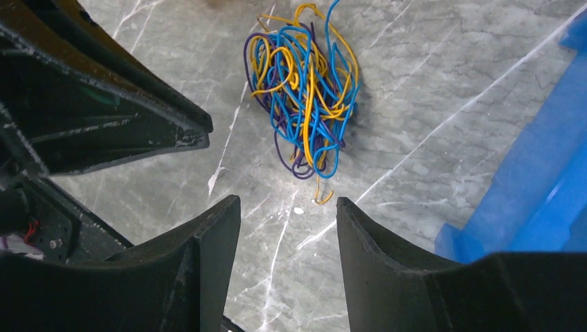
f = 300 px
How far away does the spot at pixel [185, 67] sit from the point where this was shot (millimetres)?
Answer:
about 275mm
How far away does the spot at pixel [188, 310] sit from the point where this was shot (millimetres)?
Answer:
about 78mm
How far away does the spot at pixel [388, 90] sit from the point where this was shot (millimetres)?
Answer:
about 209mm
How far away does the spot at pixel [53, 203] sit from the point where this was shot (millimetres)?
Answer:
about 367mm
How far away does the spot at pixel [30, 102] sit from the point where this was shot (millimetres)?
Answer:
about 133mm
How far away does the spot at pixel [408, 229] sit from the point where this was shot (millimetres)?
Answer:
about 213mm
